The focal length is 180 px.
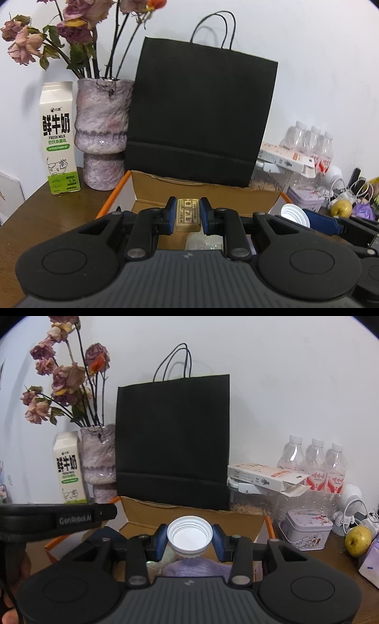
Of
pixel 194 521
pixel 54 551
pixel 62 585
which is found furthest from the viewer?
pixel 54 551

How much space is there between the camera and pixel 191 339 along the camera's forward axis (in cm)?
34.0

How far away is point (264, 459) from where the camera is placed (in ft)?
1.32

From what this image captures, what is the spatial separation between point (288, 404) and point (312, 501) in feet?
0.78

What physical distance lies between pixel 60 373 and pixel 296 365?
534 mm

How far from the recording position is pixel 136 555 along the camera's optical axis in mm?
74

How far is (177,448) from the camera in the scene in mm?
332

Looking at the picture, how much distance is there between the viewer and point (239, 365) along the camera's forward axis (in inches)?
13.40

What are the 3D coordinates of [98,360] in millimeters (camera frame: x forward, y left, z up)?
(206, 154, 210)

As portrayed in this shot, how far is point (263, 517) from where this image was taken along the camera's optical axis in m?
0.32

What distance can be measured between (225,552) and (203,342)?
1.552 ft

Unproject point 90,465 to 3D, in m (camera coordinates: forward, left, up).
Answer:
(0.381, 0.246, 0.053)

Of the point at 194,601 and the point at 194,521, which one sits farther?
the point at 194,521

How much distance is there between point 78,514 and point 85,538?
8.64 inches

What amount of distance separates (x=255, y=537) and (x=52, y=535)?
342mm

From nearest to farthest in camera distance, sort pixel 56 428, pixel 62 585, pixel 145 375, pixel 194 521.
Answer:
1. pixel 62 585
2. pixel 194 521
3. pixel 145 375
4. pixel 56 428

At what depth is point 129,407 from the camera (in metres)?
0.33

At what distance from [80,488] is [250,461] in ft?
1.47

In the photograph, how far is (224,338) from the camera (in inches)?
12.61

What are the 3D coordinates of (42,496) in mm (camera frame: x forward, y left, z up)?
(717, 816, -54)

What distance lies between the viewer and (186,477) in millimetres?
345

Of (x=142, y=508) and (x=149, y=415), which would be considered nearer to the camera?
(x=149, y=415)

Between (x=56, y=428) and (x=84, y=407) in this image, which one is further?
(x=56, y=428)
